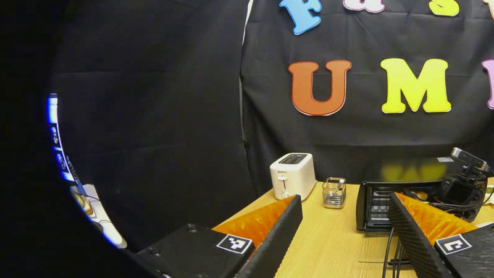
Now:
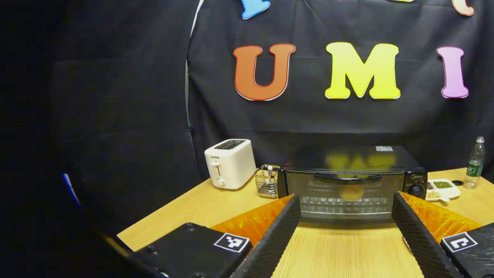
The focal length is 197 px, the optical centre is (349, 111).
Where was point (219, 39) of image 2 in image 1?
[272, 54]
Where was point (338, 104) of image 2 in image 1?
[393, 118]
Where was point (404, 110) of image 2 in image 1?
[454, 122]
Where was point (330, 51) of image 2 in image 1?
[385, 67]
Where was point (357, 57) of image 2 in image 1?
[410, 73]
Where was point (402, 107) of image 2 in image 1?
[452, 119]
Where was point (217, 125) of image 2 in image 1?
[275, 139]
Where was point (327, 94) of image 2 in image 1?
[384, 108]
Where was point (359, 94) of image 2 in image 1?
[414, 108]
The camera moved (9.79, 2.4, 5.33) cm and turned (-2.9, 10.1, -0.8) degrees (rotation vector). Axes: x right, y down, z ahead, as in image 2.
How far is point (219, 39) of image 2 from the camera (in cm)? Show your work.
Match in image 1: (272, 54)
Lens distortion: too large to triangulate
Depth ≈ 76.0 cm
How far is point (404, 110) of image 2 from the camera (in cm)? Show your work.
Match in image 1: (454, 122)
Lens distortion: too large to triangulate
Depth ≈ 82.5 cm
